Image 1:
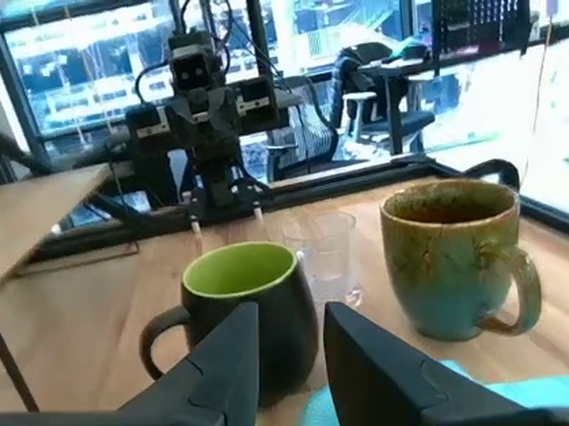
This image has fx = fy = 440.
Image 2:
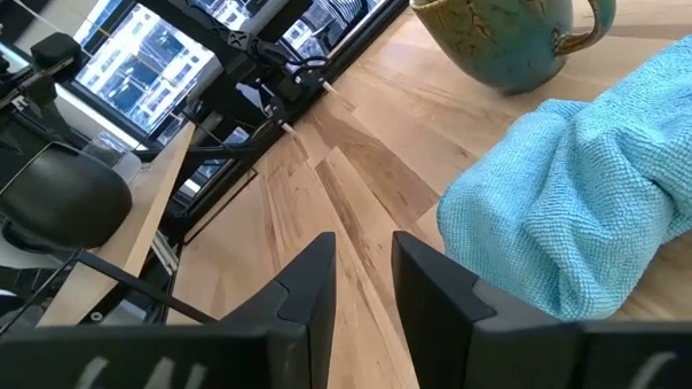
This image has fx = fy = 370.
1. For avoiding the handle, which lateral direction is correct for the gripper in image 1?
Right
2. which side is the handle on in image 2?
Right
